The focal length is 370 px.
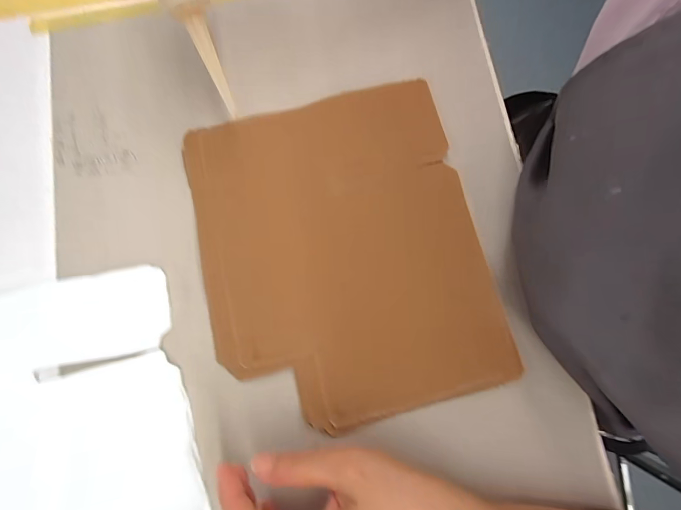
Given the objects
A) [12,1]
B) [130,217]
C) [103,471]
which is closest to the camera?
[103,471]

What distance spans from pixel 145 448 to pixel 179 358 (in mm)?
62

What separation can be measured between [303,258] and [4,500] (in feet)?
0.836

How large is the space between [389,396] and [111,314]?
0.208 m

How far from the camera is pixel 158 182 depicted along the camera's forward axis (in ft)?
0.972

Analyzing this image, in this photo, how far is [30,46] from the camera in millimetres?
325

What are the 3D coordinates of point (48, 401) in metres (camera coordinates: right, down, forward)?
(-0.203, 0.102, 0.259)

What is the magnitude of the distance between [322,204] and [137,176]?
15.1 cm

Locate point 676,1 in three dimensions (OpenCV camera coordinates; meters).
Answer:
(0.157, -0.119, 0.169)

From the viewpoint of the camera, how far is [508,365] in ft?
0.831

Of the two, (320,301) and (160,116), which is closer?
(320,301)

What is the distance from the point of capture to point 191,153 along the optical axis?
0.975 feet

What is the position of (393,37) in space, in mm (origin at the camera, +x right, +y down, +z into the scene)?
(46, -185, 313)

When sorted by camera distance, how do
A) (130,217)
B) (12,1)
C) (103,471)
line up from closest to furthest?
1. (103,471)
2. (130,217)
3. (12,1)

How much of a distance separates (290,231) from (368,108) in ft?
0.382

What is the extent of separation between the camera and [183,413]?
10.24 inches

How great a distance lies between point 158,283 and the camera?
0.275 metres

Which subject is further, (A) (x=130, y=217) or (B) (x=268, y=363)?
(A) (x=130, y=217)

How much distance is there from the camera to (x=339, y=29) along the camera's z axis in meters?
0.317

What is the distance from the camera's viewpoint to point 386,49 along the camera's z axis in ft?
1.022

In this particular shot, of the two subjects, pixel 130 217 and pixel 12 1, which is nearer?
pixel 130 217

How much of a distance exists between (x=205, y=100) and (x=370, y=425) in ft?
0.918

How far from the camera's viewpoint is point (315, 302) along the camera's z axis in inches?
10.70
